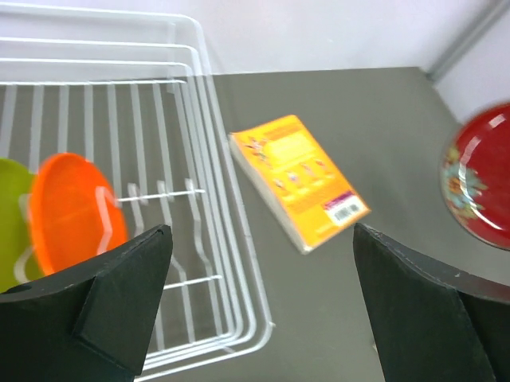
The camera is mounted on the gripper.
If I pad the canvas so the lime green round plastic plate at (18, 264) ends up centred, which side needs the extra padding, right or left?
left
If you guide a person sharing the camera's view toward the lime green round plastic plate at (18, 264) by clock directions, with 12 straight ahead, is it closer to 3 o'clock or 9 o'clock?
9 o'clock
